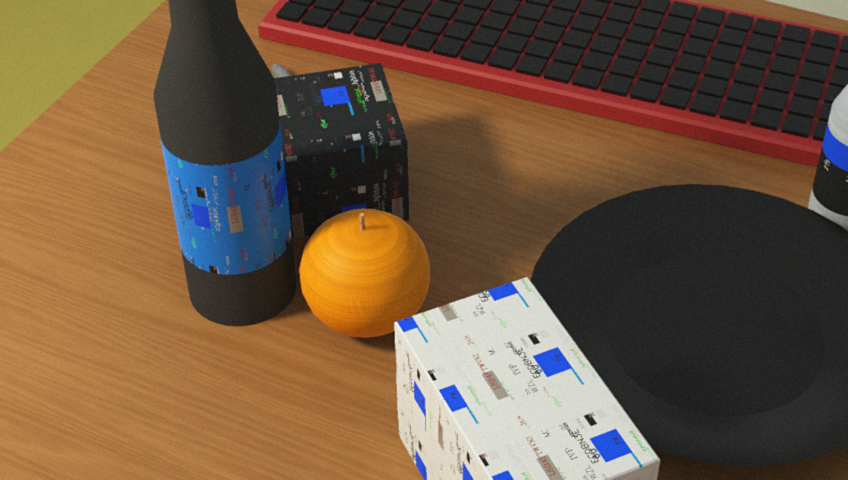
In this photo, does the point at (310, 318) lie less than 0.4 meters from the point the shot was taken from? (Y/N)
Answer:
N
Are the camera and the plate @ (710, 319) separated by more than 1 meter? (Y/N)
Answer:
N
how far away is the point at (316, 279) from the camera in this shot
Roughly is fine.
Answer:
0.72 meters
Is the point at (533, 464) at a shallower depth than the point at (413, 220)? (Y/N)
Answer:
Y
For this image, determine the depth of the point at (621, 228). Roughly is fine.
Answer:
0.79 meters
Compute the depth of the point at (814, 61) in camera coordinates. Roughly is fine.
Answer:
0.90 meters
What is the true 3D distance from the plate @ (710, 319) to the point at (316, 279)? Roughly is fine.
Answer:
0.21 meters
